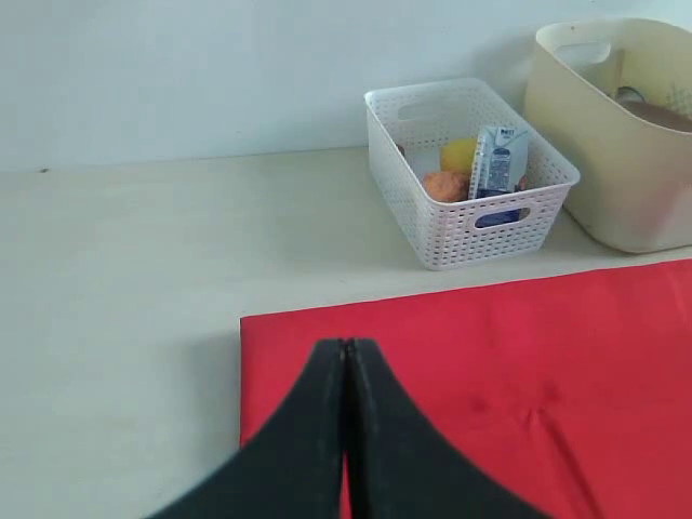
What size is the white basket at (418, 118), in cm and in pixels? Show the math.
True span ≈ 18.1 cm
Edges: (380, 186), (555, 149)
Span in pixels = √((555 - 380)² + (186 - 149)²) = 179 px
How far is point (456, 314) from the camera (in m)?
0.445
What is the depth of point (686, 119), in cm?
58.8
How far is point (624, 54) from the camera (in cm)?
63.7
